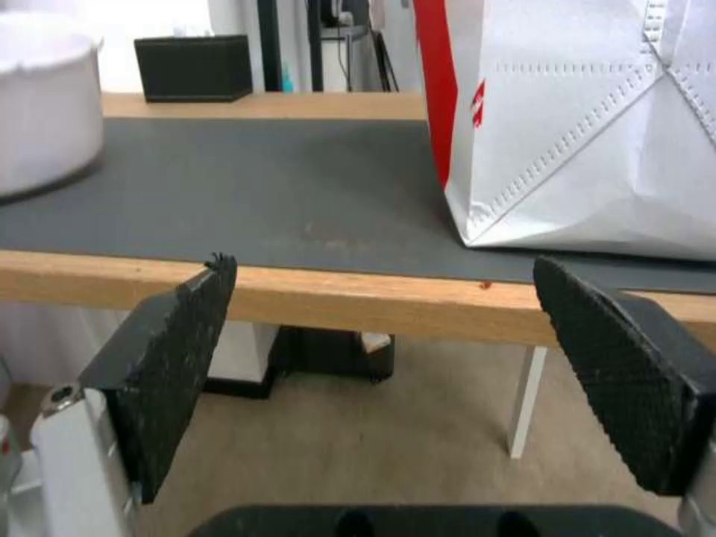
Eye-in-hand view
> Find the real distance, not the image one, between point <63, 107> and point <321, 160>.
29 centimeters
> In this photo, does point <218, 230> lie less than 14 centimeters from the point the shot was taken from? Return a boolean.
false
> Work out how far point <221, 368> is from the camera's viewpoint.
131 centimeters
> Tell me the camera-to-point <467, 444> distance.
116 centimeters
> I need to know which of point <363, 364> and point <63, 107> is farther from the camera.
point <363, 364>
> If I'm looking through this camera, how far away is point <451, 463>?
112 centimeters
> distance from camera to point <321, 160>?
47 centimeters
